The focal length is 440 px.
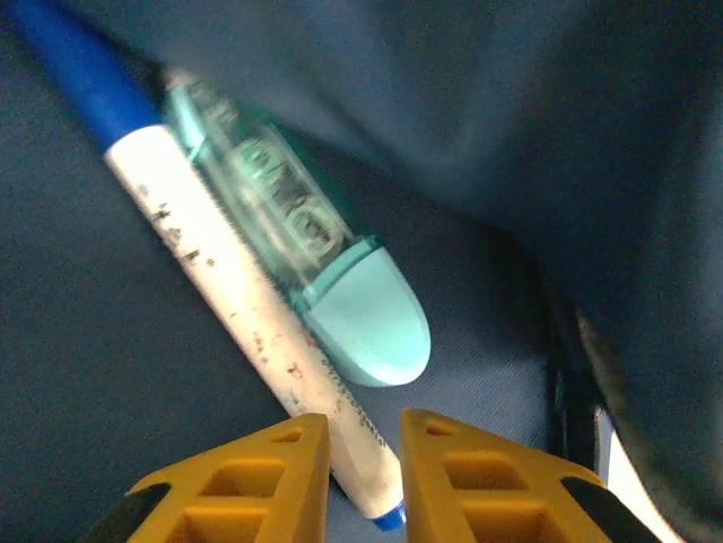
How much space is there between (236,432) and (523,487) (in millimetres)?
73

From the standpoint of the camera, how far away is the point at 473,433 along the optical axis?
7.8cm

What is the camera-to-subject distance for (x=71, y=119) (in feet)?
0.36

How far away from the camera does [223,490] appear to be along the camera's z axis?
2.79 inches

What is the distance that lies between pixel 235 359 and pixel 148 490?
0.05 m

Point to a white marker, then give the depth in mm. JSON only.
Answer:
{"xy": [243, 301], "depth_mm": 100}

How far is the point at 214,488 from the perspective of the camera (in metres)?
0.07

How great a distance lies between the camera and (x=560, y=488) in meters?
0.06

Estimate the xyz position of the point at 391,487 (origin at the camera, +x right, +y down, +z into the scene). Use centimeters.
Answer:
(0.8, 4.8, 9.9)

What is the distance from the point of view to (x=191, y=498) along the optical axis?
0.199ft

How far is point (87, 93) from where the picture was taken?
0.10m

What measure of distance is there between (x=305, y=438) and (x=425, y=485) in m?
0.02

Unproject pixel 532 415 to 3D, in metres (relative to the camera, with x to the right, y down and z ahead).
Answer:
(0.053, 0.043, 0.132)

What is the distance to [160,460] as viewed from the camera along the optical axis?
106 millimetres
